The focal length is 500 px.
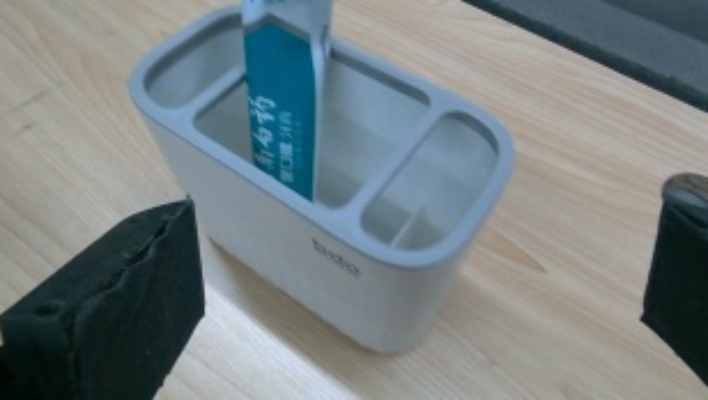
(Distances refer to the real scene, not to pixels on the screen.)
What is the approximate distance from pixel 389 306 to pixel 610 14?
4.638 feet

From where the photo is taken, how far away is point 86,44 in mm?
383

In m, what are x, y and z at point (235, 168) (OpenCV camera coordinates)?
(-0.041, -0.011, 0.179)

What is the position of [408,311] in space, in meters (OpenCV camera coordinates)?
(0.021, 0.043, 0.196)

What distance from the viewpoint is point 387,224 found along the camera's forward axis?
0.284 metres

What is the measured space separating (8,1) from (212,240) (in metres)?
0.296

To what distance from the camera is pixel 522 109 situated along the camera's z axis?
1.145 ft

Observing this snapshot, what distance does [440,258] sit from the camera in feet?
0.522

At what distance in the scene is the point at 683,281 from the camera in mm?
77

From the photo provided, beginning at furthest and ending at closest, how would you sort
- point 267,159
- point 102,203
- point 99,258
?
point 102,203 → point 267,159 → point 99,258

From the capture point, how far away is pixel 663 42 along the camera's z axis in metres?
1.241

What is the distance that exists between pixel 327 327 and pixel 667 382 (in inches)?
6.90

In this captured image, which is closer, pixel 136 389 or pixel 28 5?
pixel 136 389

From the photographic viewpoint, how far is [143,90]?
20.1 centimetres

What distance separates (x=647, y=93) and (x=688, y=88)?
3.306 ft

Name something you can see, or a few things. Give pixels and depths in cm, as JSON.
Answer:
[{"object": "tube", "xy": [283, 60], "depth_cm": 19.8}, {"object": "small round grey disc", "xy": [702, 191], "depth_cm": 31.2}]

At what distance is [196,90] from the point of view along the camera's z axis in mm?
239

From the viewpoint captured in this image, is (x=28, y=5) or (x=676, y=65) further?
(x=676, y=65)
